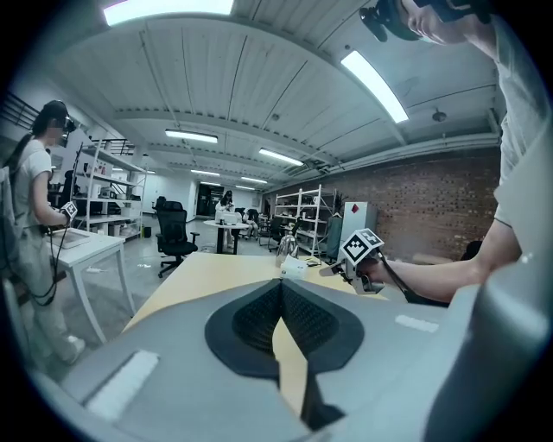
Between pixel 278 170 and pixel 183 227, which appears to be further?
pixel 278 170

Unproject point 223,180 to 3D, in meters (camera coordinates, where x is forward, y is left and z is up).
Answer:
(5.146, 2.341, 1.550)

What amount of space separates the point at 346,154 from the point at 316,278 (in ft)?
11.22

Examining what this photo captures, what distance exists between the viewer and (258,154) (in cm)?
371.7

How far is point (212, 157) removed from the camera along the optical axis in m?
3.69

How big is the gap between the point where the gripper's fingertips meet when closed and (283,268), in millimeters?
605

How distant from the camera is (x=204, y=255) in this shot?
80.9cm

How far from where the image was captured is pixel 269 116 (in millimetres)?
2045

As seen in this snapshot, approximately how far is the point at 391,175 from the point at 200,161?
5.94m

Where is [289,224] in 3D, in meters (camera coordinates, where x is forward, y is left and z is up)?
(4.816, -0.380, -0.277)

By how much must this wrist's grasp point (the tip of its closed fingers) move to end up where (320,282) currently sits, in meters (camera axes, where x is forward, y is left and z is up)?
(0.541, -0.223, -0.305)

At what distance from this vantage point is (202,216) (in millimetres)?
5254

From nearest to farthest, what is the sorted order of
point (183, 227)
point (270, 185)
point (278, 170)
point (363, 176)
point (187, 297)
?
1. point (187, 297)
2. point (183, 227)
3. point (363, 176)
4. point (278, 170)
5. point (270, 185)

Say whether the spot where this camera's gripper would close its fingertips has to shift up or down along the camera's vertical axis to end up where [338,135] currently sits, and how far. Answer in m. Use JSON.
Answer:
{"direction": "up", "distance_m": 1.753}

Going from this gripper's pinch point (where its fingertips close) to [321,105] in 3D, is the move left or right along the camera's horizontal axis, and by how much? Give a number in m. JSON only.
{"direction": "right", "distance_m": 0.664}

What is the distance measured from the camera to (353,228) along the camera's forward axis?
2357 mm

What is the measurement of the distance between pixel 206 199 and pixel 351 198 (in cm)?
547.9

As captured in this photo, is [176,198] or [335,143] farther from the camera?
[176,198]

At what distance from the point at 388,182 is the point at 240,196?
5278 mm

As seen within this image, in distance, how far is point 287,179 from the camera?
540.2 cm

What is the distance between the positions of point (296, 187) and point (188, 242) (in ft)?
14.14

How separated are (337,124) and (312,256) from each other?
7.784 ft

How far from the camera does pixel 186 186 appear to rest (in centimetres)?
478.0

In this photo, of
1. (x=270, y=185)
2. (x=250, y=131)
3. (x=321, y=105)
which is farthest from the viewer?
(x=270, y=185)

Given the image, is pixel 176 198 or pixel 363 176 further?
pixel 176 198

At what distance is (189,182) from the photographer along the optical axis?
4834mm

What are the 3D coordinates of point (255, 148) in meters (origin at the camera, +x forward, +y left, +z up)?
(3.387, 0.661, 1.934)
